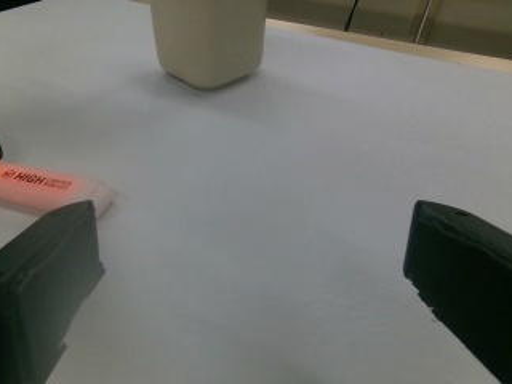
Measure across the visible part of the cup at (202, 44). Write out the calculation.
Physical span ≈ 9.6 cm
Endpoints: (156, 44), (263, 44)
Span in the image = 263 − 156 = 107 px
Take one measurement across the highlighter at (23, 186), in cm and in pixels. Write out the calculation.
Physical span ≈ 2.6 cm
Endpoints: (19, 209), (28, 166)
Span in the image = √((28 − 19)² + (209 − 166)²) = 44 px
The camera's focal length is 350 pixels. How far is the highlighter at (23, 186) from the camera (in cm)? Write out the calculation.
Distance = focal length × physical span ÷ span in the image = 350 × 2.6 ÷ 44 = 20.7 cm
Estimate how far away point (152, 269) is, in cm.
17.4
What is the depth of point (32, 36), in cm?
42.6
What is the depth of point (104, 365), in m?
0.141
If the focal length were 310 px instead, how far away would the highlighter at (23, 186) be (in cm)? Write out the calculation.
Distance = focal length × physical span ÷ span in the image = 310 × 2.6 ÷ 44 = 18.3 cm
